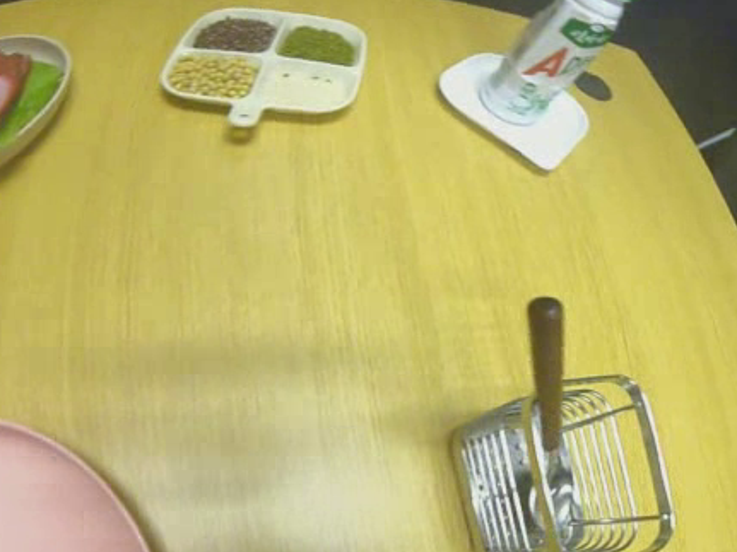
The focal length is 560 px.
At what distance from the camera does the divided snack tray seen at 267,60 appear? Tell me briefly. Answer: Roughly 461 millimetres from the viewpoint.
What's the depth of the spoon seen at 549,407 in this frame? Tell me briefly. Answer: 232 millimetres.
How much distance separates the camera from the bottle seen at 558,46? Tell me briefly. Answer: Depth: 417 millimetres.
Compute the depth of pixel 183,45 in camera coordinates. Answer in a sentence. Answer: The depth is 453 millimetres.
Tell me how far into the scene pixel 638,505 sits, measured from the camera. Answer in a sentence. Answer: It's roughly 336 millimetres from the lens.
How far is pixel 288,234 from me, looking through this camera? Tell me briefly. Answer: Somewhere near 380 millimetres.
Given pixel 82,272 and pixel 589,19, return the one closer to the camera. Answer in a sentence. Answer: Pixel 82,272 is nearer.
